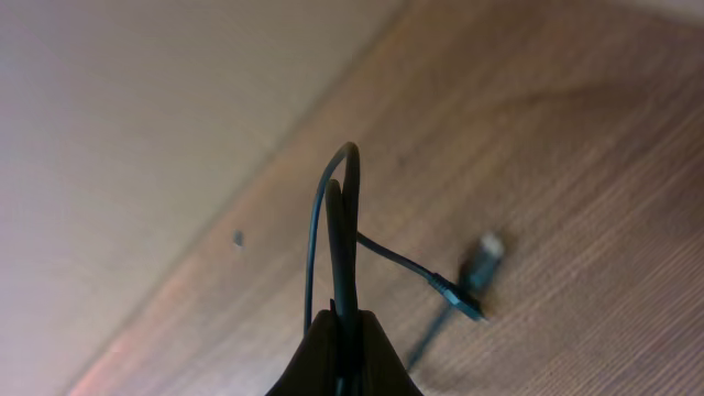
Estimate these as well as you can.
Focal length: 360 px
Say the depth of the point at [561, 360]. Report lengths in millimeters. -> 208 mm
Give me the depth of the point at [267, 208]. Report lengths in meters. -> 0.373 m
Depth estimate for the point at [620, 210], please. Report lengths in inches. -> 8.6 in
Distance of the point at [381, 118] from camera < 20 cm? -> No
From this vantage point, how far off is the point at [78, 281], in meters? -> 0.367 m
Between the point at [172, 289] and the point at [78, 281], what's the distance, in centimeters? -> 9.0 cm
